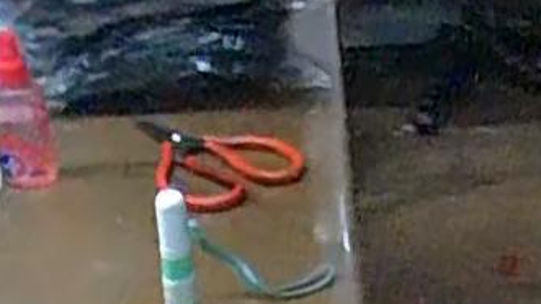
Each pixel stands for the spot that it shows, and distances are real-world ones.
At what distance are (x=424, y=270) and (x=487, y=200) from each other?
1.990ft

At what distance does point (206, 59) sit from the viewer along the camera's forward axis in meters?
0.85

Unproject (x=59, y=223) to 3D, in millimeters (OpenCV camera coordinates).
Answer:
(-149, 50, 694)

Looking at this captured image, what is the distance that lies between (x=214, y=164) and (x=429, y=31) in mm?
1913

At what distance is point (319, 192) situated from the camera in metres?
0.72

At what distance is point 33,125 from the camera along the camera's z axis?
73.0 centimetres

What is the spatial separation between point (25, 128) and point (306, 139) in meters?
0.27

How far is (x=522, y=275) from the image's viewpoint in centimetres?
176.1

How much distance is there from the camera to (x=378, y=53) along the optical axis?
8.712ft

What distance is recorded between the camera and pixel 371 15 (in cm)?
252.5

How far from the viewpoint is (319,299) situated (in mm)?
582

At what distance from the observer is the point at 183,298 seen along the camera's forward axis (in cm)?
55.5

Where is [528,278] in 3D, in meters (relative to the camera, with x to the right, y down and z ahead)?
(0.468, 0.230, 1.744)

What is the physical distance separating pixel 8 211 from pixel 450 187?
5.590ft

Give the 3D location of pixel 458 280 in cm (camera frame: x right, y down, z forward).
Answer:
(35.8, 24.4, 183.4)

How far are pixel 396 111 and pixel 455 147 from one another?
502 millimetres

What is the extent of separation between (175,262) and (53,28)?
34.6 cm

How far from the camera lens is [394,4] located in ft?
8.12
